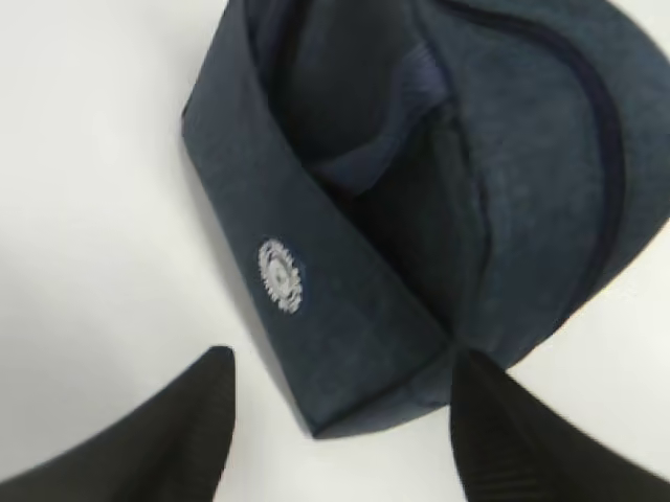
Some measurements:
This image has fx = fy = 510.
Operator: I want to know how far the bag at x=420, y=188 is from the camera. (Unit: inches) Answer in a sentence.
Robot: That's 6.0 in.
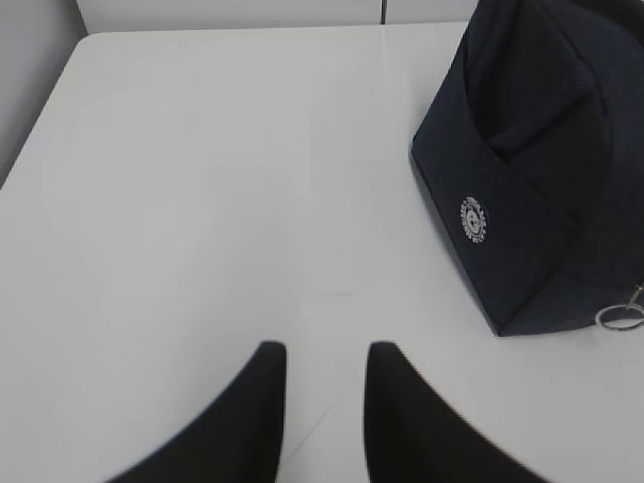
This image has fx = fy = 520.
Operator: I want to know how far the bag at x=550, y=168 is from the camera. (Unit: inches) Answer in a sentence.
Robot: That's 12.1 in.
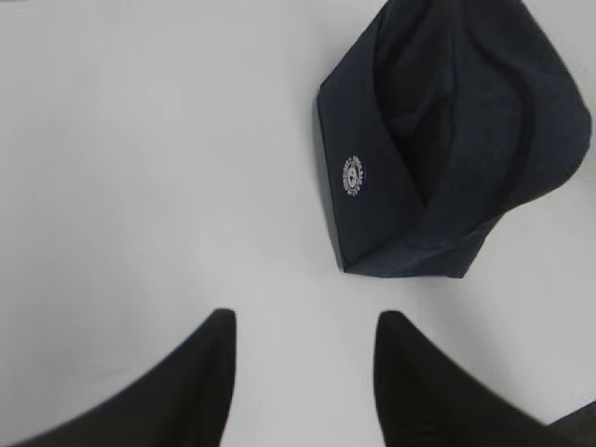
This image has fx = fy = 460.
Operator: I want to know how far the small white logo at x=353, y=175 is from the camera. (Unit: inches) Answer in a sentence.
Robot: That's 15.0 in.
